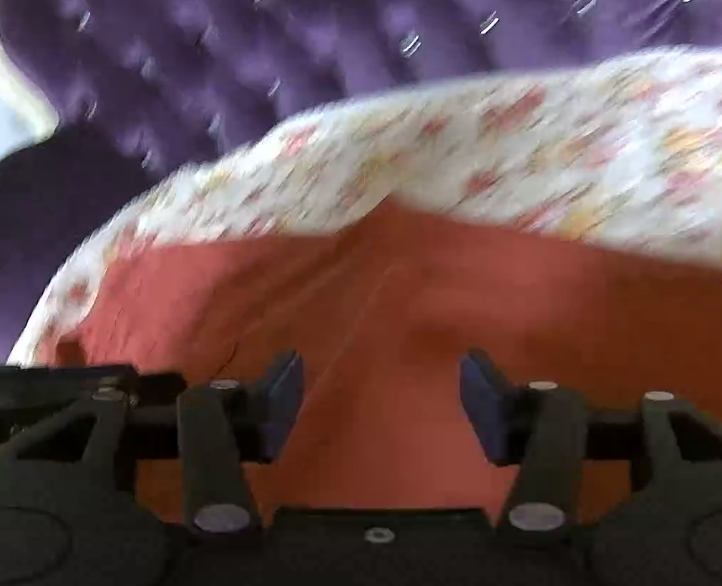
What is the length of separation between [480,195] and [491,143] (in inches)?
2.62

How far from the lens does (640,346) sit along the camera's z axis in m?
0.201

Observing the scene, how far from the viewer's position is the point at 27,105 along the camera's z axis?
2.156ft

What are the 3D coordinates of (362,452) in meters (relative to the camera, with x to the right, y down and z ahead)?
(0.000, 0.074, 0.240)

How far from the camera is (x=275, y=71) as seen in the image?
0.604 metres

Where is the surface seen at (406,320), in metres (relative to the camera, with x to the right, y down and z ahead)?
(0.023, 0.014, 0.274)

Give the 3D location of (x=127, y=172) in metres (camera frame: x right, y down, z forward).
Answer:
(-0.338, -0.166, 0.700)

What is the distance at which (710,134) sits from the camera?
0.271 meters

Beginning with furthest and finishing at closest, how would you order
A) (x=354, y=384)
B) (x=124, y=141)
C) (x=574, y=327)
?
(x=124, y=141)
(x=354, y=384)
(x=574, y=327)

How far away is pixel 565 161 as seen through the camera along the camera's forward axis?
12.69 inches

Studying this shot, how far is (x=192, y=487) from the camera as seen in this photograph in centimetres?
6.6

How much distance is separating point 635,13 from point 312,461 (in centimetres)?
40.7

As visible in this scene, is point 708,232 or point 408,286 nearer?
point 708,232

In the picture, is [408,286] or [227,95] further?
[227,95]

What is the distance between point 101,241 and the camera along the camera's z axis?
0.571m

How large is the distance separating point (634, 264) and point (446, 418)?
4.55 inches

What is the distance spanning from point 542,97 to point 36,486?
42.4cm

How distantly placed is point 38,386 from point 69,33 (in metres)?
0.650

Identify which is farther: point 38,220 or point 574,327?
point 38,220

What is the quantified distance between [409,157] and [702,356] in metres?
0.295

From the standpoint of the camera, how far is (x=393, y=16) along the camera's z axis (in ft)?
1.638

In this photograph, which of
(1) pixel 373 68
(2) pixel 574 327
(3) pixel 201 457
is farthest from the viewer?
(1) pixel 373 68

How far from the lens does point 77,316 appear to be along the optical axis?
50.1cm
